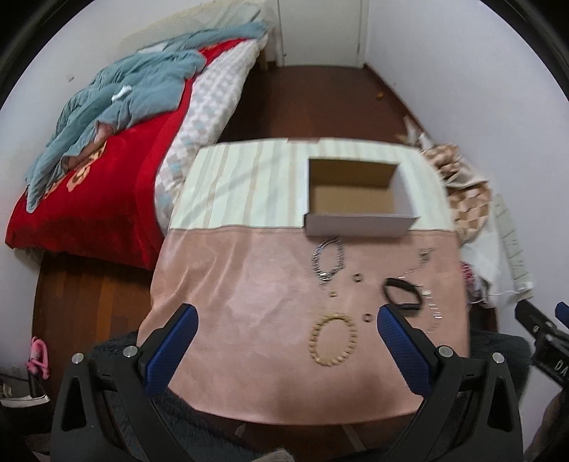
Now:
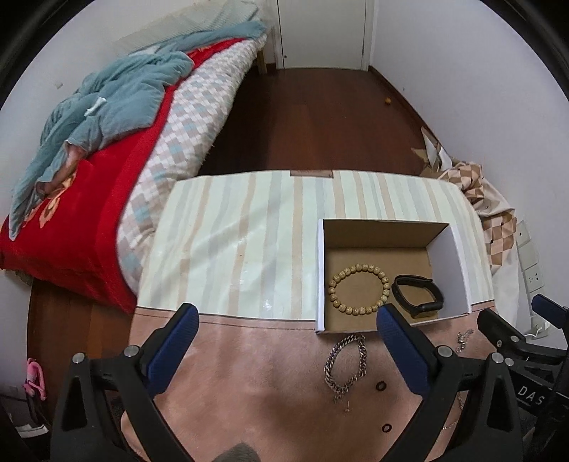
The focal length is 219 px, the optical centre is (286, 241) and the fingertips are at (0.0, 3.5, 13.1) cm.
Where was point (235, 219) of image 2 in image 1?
[249, 167]
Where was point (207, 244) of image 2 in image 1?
[228, 183]
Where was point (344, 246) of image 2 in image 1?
[326, 181]
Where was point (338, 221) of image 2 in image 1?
[319, 160]
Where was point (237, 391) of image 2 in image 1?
[245, 280]
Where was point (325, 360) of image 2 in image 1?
[312, 254]
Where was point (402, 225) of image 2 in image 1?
[366, 164]
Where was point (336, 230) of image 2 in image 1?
[318, 167]
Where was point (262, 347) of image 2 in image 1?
[266, 246]
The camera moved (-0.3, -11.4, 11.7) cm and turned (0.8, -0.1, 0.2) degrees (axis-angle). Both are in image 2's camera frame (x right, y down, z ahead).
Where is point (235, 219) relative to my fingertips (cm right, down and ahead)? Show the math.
Match in image 1: (249, 167)
Lens distortion: too large to triangulate
Depth ≈ 31.6 cm
Right of the camera ≈ -7.5 cm
Down from the camera ≈ -3.3 cm
From the fingertips = (right, down, depth) - fingertips = (-7.5, -3.3, 31.6) - (0.0, 3.5, 13.1) = (-7.5, -6.8, 18.5) cm
Is that point where the fingertips would close? no
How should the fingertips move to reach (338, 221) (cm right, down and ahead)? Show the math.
Match in image 1: (319, 160)
Lens distortion: too large to triangulate
Depth ≈ 23.1 cm
Right of the camera = (x - centre x) × depth / focal length = (338 - 286) × 23.1 / 219 = 5.5 cm
Down from the camera = (y - centre y) × depth / focal length = (221 - 241) × 23.1 / 219 = -2.1 cm
From the fingertips = (right, down, depth) - fingertips = (5.5, -2.1, 23.1) - (0.0, 3.5, 13.1) = (5.5, -5.6, 10.0) cm
Is that point where the fingertips would close? no
